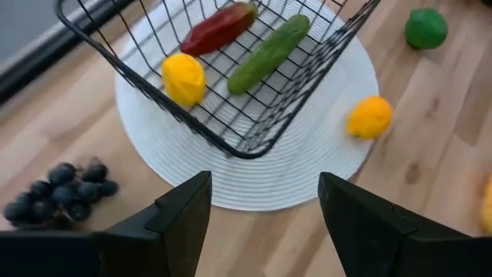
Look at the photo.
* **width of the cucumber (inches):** 1.5
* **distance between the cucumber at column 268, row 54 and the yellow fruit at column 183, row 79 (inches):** 4.6
